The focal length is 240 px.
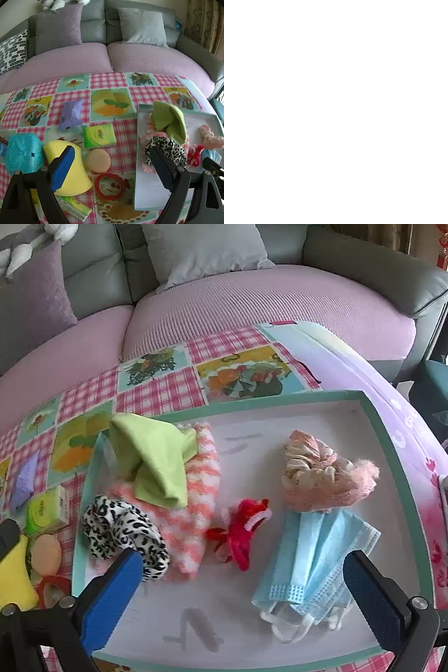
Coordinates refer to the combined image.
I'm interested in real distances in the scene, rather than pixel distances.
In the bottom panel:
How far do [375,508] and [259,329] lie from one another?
0.34 metres

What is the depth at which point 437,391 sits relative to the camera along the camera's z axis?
21.47 inches

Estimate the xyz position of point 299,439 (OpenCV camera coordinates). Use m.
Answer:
(0.065, -0.008, 0.204)

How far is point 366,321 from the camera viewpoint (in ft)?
1.57

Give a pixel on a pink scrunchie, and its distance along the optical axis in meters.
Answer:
(323,472), 0.153 meters

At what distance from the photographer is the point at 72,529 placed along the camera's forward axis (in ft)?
0.73

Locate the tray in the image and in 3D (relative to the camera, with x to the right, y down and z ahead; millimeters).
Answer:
(399, 478), at (150, 21, 166)

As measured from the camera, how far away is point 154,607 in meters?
0.17

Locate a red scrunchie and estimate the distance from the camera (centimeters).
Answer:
(246,527), 16.7 centimeters

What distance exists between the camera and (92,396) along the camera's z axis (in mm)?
355

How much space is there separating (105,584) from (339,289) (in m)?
0.75

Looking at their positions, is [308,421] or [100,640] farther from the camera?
[308,421]

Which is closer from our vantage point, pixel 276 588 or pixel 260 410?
pixel 276 588

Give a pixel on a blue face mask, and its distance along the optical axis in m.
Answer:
[315, 560], 0.145 m

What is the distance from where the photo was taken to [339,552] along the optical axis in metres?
0.15

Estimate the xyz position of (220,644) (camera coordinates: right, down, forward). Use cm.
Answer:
(-0.6, 15.0, 14.1)

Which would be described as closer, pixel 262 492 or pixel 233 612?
pixel 233 612

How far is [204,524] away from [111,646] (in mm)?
152

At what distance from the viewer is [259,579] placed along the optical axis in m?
0.17

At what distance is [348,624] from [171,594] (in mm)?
146

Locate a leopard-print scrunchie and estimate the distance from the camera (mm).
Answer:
[123,527], 153 mm

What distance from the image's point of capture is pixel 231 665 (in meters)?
0.13
